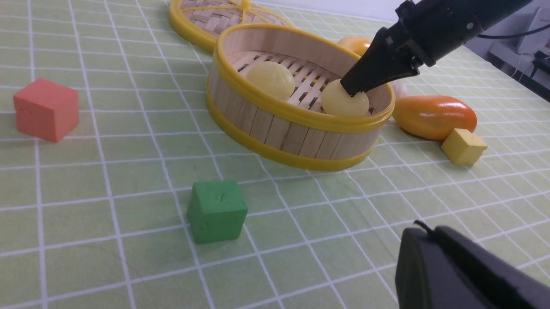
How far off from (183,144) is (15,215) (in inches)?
5.84

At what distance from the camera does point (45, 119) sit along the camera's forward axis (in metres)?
0.31

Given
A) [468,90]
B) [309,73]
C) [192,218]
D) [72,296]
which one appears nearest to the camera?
[72,296]

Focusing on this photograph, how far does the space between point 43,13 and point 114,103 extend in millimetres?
205

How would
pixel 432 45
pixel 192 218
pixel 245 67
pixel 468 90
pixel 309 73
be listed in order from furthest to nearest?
pixel 468 90, pixel 309 73, pixel 245 67, pixel 432 45, pixel 192 218

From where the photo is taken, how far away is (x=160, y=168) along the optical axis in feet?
1.11

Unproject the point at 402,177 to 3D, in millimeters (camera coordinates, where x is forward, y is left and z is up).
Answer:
(441, -142, -20)

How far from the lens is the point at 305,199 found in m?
0.36

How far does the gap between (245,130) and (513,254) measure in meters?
0.30

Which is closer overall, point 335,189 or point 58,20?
point 335,189

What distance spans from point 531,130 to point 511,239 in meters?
0.37

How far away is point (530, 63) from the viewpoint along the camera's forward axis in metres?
1.14

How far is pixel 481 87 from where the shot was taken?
2.571 feet

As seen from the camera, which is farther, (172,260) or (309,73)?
(309,73)

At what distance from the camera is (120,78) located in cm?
42.6

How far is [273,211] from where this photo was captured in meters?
0.34

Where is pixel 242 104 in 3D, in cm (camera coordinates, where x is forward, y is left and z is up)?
(38.1, 3.4, 5.4)

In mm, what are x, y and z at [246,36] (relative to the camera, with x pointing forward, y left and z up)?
(492, 39, 156)

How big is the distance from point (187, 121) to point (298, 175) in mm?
128

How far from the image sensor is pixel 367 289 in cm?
30.3

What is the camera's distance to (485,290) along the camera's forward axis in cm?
8.6

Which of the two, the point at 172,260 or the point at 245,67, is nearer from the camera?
the point at 172,260

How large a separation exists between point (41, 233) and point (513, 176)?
546mm
